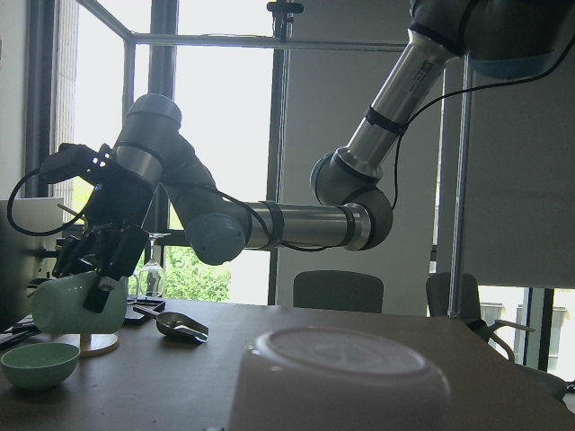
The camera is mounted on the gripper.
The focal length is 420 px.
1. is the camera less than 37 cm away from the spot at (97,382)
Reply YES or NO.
NO.
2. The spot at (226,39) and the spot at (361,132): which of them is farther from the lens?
The spot at (226,39).
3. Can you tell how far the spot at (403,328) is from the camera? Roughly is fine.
128 cm.
